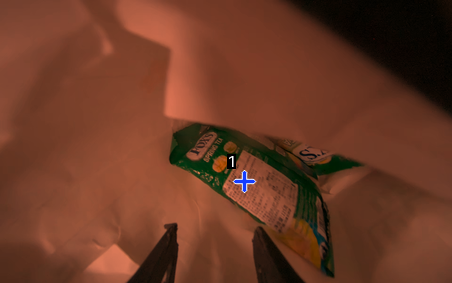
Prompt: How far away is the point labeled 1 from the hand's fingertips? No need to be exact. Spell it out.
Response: five centimetres

